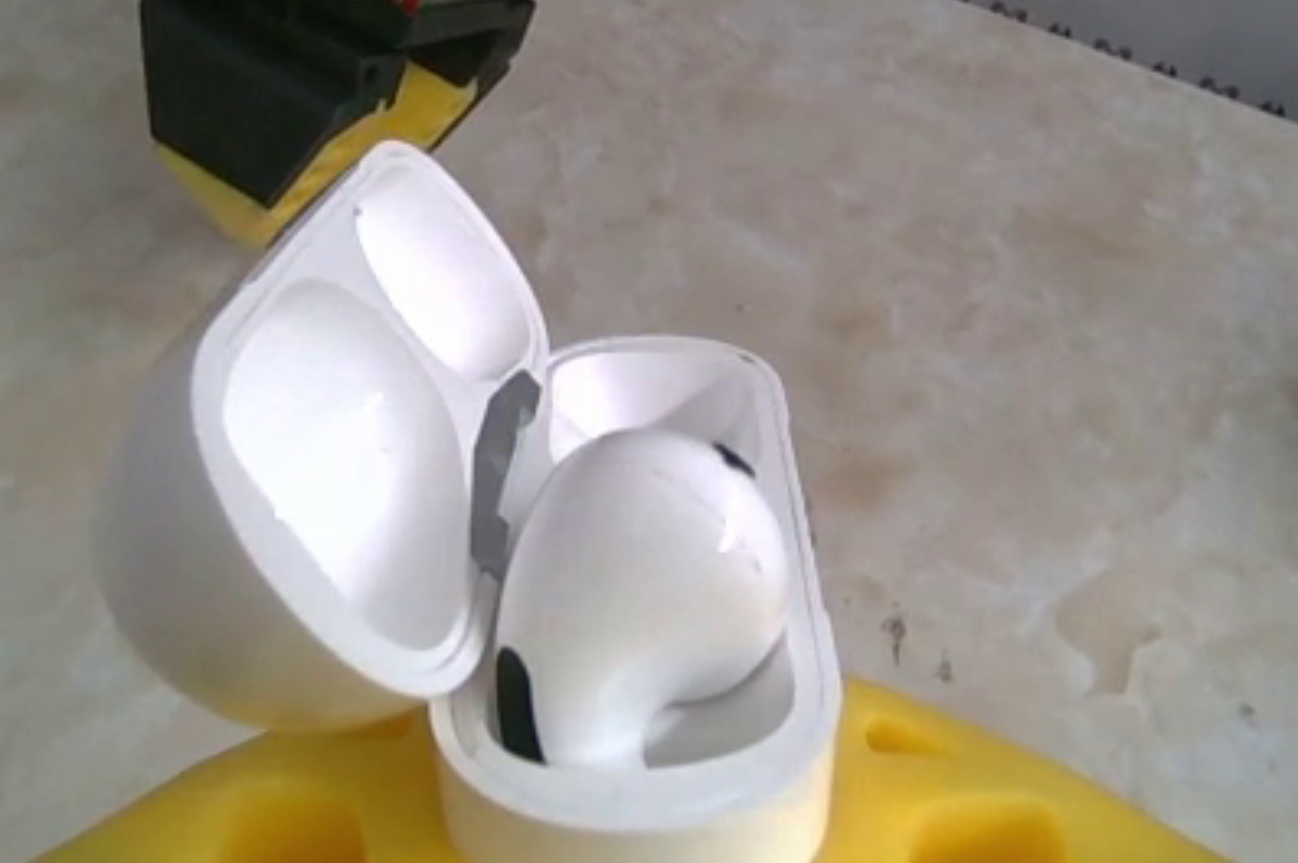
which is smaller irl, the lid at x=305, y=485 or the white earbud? The white earbud.
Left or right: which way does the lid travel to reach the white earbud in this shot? Right.
